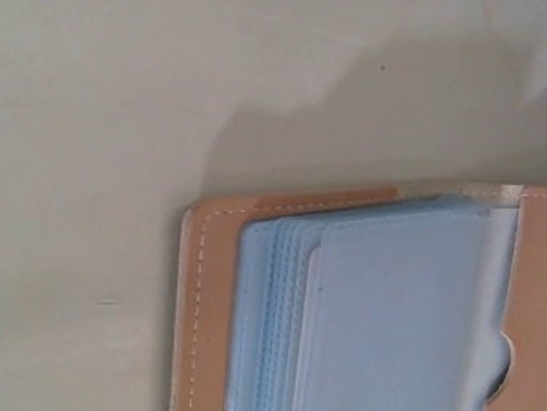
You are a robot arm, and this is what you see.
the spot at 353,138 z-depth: 14.6 cm
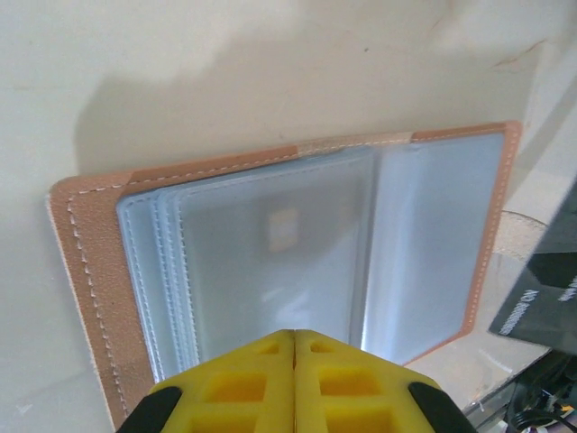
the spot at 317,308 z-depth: 11.2 cm
